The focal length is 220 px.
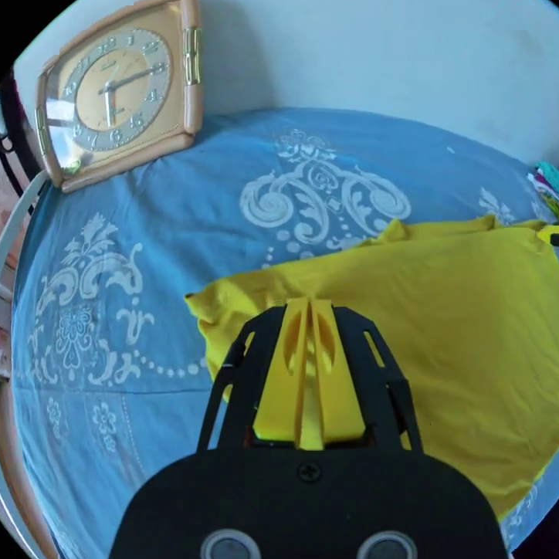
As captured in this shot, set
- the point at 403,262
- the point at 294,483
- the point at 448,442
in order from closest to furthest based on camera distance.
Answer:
the point at 294,483 < the point at 448,442 < the point at 403,262

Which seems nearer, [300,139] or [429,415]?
[429,415]

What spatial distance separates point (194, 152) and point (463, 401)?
31.78 inches

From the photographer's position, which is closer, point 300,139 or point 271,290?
point 271,290

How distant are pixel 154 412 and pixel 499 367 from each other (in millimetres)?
578

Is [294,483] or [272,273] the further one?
[272,273]

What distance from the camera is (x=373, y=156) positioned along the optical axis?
0.508 m

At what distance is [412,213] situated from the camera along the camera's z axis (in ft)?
1.348

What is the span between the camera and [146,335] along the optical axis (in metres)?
0.308

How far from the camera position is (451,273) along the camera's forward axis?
32.0cm

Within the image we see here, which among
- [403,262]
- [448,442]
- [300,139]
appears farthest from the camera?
[300,139]

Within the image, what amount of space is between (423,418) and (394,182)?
50.5 centimetres

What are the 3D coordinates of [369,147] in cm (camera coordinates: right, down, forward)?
(24.2, -39.0, 53.0)

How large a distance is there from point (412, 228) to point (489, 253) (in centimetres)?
20.7

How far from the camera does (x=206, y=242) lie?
1.262ft

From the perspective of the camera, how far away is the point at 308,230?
390 millimetres

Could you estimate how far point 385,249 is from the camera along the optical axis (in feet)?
1.102

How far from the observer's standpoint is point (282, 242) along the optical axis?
380 mm

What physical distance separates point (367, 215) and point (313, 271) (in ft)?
0.638

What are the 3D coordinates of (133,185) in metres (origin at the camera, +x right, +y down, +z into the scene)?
(-0.388, -0.253, 0.481)

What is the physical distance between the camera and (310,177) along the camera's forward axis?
46.0 cm

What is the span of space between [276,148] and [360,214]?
0.293 meters

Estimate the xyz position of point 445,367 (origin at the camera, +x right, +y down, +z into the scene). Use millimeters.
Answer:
(250, 128, 244)
